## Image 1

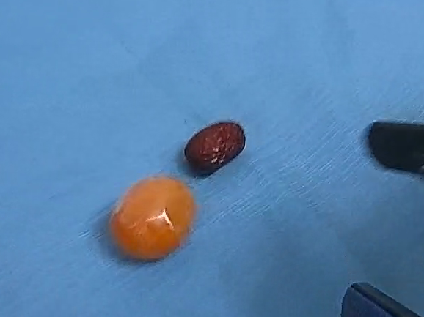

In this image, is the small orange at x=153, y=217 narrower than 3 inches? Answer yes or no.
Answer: yes
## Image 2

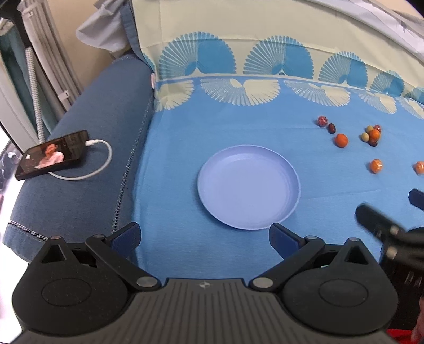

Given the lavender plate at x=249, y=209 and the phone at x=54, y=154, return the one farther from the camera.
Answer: the lavender plate
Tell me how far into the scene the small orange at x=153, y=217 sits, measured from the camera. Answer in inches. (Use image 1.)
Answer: about 9.0 inches
